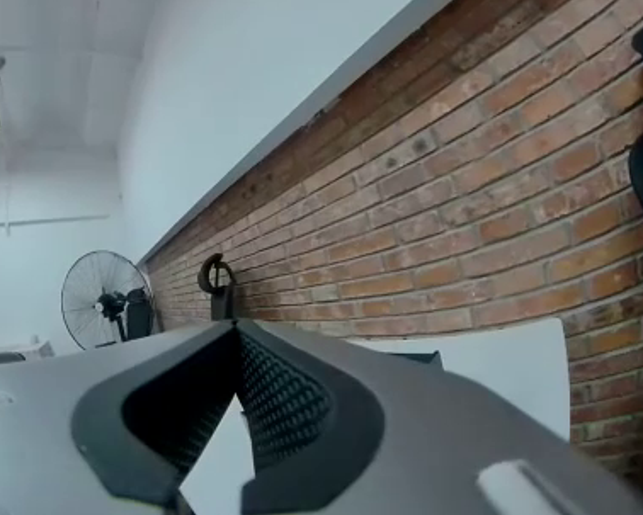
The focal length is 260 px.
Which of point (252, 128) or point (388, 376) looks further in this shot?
point (252, 128)

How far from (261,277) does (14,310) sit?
9.110ft

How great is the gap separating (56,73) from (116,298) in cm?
206.0

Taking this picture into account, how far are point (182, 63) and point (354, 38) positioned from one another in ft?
3.43

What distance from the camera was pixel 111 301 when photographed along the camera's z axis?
137.6 cm

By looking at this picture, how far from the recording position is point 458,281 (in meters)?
0.61

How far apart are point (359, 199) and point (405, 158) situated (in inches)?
6.61

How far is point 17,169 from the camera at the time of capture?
147.9 centimetres

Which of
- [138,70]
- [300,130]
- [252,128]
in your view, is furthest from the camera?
[138,70]

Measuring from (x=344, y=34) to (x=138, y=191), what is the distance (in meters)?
2.14

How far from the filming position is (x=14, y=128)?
1216 millimetres

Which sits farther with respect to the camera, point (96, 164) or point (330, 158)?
point (96, 164)

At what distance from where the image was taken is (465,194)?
21.81 inches

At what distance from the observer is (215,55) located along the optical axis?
75.7 centimetres

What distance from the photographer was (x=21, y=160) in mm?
1503

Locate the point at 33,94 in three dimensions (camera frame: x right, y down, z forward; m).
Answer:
(-2.557, -1.381, 1.055)

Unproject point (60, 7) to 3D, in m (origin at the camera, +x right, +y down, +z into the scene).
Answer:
(-1.672, -1.648, 0.598)

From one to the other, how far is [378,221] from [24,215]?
3.38 meters

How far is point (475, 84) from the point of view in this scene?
1.529 feet

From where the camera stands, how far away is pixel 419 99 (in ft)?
1.80

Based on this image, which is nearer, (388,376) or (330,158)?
(388,376)

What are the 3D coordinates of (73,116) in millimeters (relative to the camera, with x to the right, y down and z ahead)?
(-2541, -1395, 1593)

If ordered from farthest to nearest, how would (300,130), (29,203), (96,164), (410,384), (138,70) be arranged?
1. (96,164)
2. (29,203)
3. (138,70)
4. (300,130)
5. (410,384)
